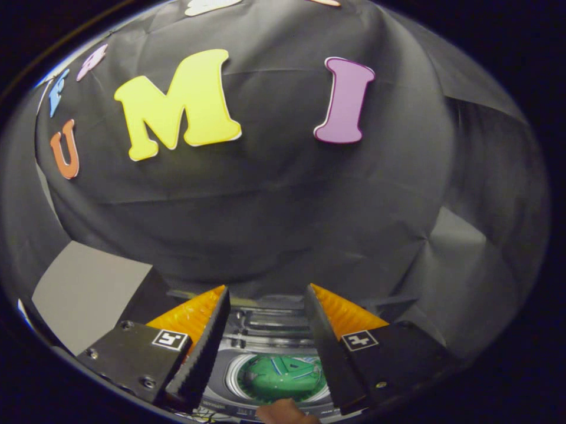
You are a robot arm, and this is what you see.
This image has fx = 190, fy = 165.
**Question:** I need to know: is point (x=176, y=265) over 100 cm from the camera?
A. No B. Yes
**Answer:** A

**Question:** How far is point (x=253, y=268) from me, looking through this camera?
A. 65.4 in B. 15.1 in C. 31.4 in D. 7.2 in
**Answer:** C

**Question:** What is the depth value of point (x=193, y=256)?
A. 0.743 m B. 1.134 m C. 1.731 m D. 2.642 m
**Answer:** A

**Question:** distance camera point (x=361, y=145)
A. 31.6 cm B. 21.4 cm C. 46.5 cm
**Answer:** C

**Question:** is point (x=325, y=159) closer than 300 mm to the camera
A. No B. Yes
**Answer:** A

